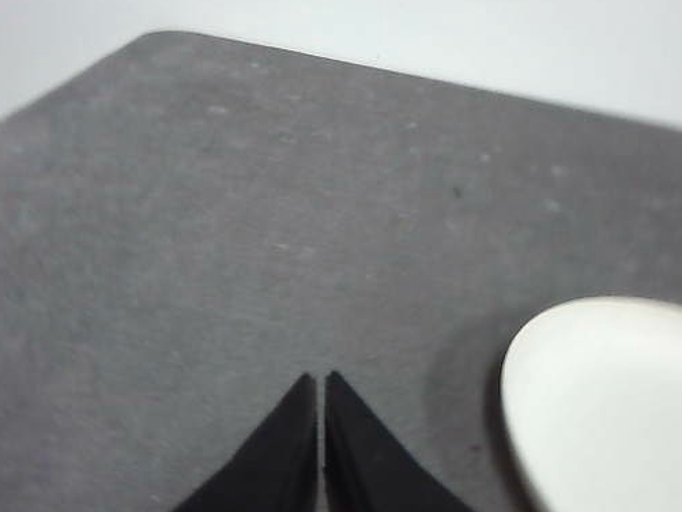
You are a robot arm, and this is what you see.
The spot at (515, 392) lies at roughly 276 millimeters from the camera.
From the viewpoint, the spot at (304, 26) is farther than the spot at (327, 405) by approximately 559 millimeters.
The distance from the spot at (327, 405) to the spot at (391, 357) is 194 millimeters.
